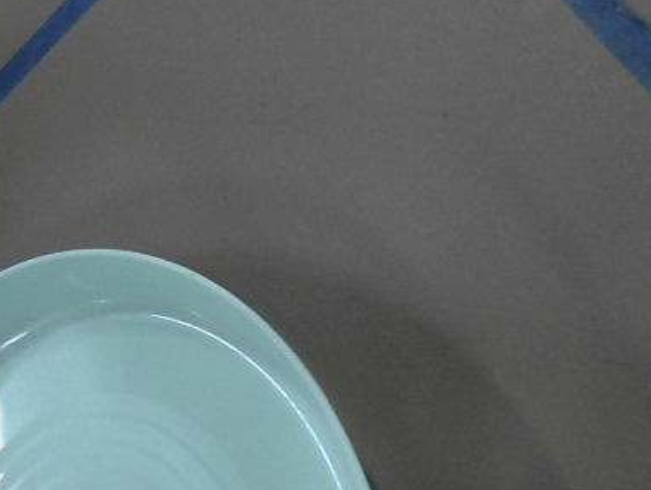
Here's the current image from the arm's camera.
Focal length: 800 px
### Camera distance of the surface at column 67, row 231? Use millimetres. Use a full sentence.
The estimated depth of the surface at column 67, row 231 from the camera is 242 mm.

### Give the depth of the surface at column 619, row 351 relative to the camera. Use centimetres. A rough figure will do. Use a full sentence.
From the lens, the surface at column 619, row 351 is about 17 cm away.

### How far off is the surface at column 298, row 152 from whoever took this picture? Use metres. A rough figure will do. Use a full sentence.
The depth of the surface at column 298, row 152 is 0.21 m.

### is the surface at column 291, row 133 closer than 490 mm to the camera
yes

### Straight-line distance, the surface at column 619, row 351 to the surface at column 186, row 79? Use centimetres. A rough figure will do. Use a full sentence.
The actual distance between the surface at column 619, row 351 and the surface at column 186, row 79 is close to 14 cm.

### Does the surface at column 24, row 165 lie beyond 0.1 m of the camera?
yes

